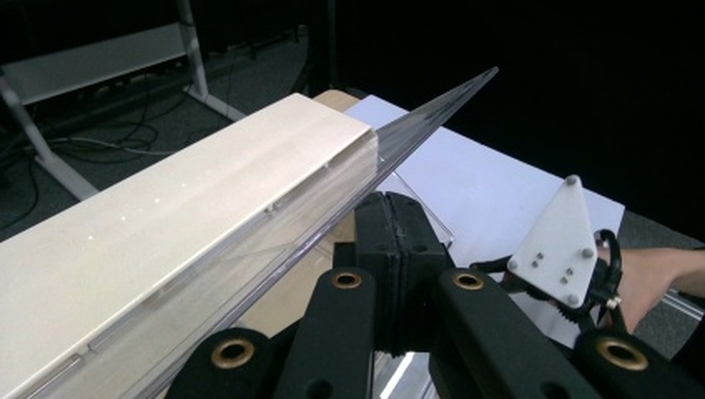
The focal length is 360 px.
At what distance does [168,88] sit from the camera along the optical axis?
196.9 cm

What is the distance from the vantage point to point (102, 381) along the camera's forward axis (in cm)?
12.0

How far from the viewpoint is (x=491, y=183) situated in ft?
1.960

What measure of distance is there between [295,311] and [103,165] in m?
1.506

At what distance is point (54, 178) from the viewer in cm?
144.4

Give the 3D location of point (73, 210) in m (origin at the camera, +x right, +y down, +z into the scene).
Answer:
(-0.122, 0.005, 0.157)

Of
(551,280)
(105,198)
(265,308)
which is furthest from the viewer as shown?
(265,308)

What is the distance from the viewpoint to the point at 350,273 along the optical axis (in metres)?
0.073

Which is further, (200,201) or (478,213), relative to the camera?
(478,213)

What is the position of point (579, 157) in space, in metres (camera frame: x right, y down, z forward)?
(0.647, -0.122, 1.024)

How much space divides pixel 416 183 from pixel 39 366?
0.515 metres

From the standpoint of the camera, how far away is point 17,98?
1282 millimetres

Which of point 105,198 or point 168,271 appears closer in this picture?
point 168,271

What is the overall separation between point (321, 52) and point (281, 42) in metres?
1.415

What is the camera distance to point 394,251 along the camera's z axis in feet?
0.269

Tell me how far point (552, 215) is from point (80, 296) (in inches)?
10.91

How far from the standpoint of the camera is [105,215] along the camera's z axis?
0.157 meters
